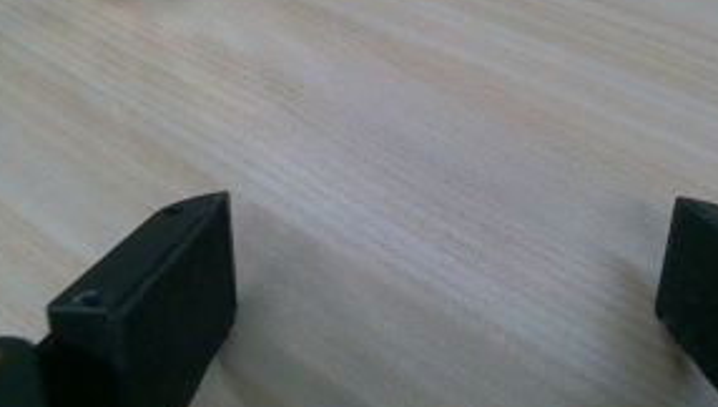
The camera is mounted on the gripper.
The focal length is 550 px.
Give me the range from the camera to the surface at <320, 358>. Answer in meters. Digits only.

0.100

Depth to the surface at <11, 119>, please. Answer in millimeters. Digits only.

129

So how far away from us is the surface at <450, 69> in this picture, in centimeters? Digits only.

12.8

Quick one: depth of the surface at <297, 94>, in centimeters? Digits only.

12.8

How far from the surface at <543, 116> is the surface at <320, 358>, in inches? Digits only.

2.8

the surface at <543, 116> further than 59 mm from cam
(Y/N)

Y.

